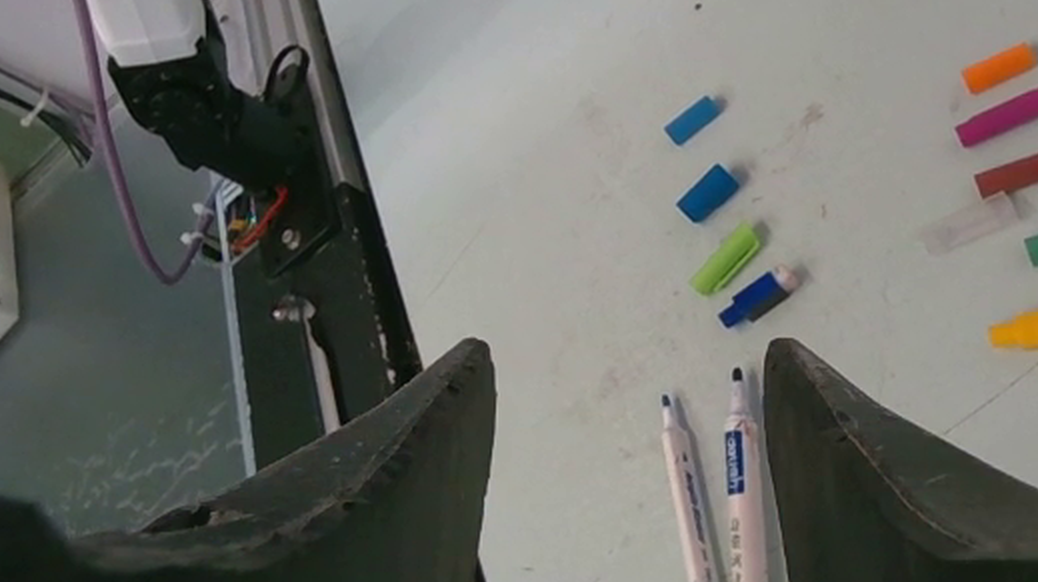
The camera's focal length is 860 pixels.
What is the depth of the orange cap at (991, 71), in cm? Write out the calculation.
Physical size ≈ 3.3 cm
Opposite edges: (966, 84), (1035, 50)
Apparent size = √((1035 − 966)² + (84 − 50)²) = 77 px
Depth = focal length × physical size ÷ apparent size = 860 × 3.3 ÷ 77 = 36.9 cm
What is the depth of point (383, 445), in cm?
9.7
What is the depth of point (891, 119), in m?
0.417
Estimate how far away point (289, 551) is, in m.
0.064
